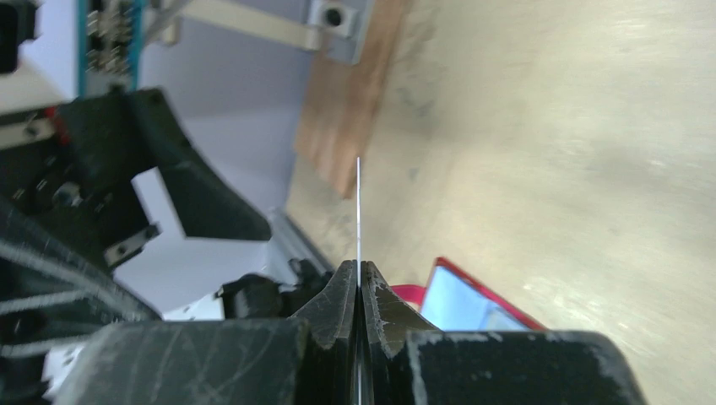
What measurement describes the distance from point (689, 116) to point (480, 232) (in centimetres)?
16.2

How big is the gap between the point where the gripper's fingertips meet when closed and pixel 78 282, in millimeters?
118

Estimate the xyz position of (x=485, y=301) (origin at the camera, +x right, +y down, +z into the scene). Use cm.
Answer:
(10.3, 8.0, 31.0)

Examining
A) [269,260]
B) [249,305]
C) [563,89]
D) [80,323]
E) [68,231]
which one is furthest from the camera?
[269,260]

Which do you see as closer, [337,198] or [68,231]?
[68,231]

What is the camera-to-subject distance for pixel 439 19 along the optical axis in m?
0.380

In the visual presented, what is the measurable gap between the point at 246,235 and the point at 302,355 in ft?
0.679

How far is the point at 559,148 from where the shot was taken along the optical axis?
26.7cm

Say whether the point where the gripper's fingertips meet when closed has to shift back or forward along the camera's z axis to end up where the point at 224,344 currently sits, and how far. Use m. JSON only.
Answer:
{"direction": "back", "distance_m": 0.116}

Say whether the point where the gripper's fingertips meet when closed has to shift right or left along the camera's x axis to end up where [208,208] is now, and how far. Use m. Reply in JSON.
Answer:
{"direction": "left", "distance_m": 0.097}

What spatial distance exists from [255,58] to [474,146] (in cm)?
46.6

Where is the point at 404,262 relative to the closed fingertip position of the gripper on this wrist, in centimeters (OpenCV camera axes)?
(4.6, 3.6, 26.5)

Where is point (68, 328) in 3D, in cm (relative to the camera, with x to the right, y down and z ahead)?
(-13.8, 5.6, 16.9)

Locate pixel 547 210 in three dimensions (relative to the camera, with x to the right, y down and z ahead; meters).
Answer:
(0.137, 0.002, 0.273)

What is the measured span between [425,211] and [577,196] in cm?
15.8

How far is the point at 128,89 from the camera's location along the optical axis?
0.305 m

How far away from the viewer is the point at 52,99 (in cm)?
20.3

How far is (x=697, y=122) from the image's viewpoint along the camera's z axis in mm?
201

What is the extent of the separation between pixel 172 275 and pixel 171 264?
0.086 ft

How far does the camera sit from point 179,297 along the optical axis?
758 mm

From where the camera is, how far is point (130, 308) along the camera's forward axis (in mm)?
152

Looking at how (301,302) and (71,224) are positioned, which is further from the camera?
(301,302)

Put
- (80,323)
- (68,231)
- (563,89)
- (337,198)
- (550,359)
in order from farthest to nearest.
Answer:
(337,198), (563,89), (68,231), (80,323), (550,359)

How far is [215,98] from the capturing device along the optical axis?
63.4cm

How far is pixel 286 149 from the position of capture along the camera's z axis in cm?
73.7

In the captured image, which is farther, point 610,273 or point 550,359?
point 610,273

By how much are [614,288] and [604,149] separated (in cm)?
9.1
